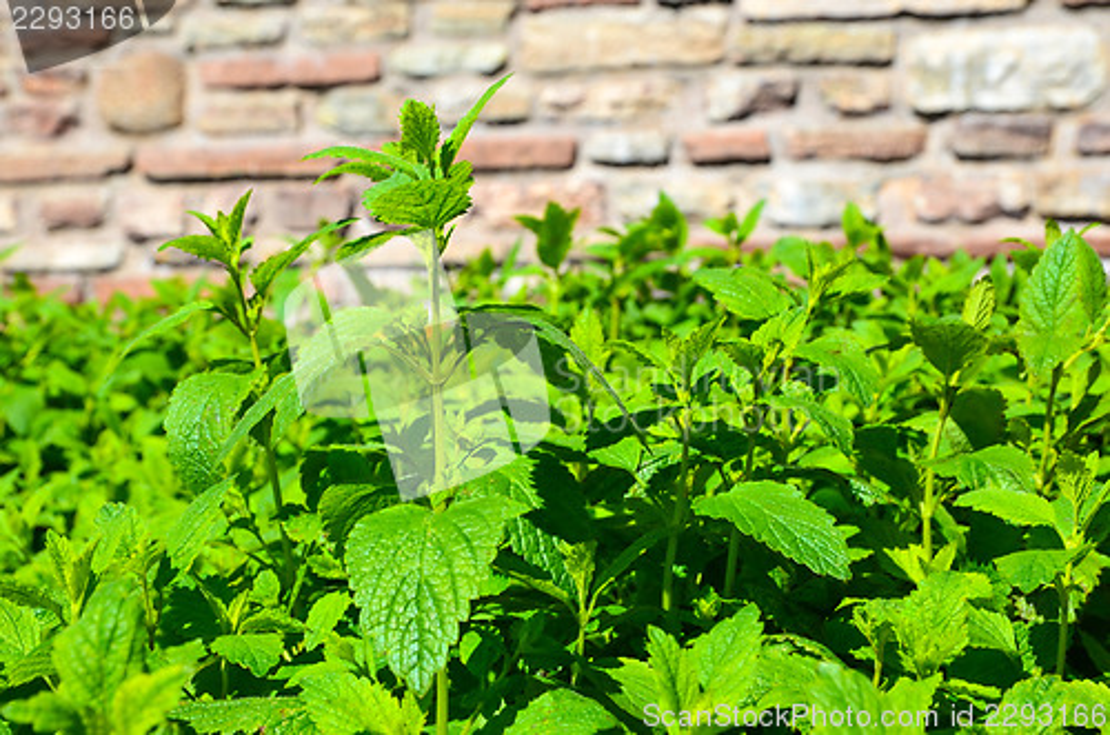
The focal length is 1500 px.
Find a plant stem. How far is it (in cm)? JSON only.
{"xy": [678, 516], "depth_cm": 75.5}
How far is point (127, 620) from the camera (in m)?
0.648
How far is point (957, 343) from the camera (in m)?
0.779
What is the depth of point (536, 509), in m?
0.731
